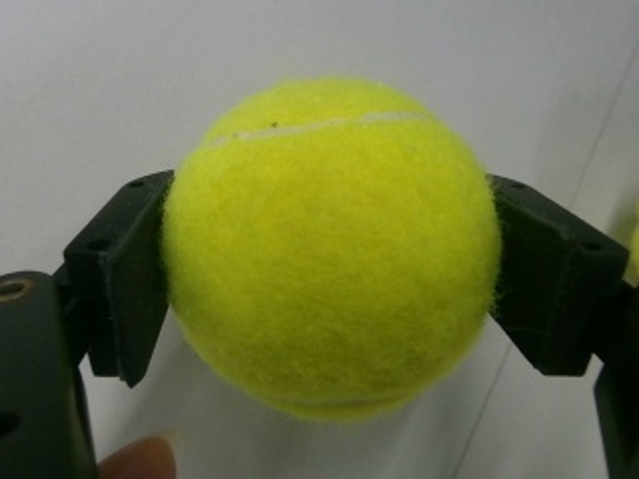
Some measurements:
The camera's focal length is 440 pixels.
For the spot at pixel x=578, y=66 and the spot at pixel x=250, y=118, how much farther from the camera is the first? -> By about 9.6cm.
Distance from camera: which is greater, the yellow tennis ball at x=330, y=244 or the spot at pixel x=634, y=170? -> The spot at pixel x=634, y=170 is further away.
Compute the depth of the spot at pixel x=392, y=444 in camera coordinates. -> The camera is 11.4cm from the spot at pixel x=392, y=444.
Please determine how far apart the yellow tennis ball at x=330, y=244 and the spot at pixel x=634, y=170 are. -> About 14.7cm apart.
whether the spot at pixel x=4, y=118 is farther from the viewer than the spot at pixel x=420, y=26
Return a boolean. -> false
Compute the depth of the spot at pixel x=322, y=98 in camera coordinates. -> Depth: 7.5cm.
